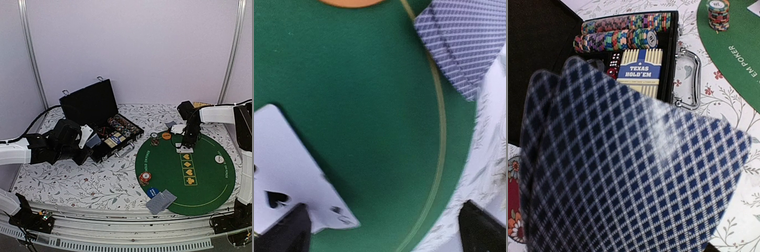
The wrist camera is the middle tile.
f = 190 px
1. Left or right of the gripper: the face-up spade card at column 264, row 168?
left
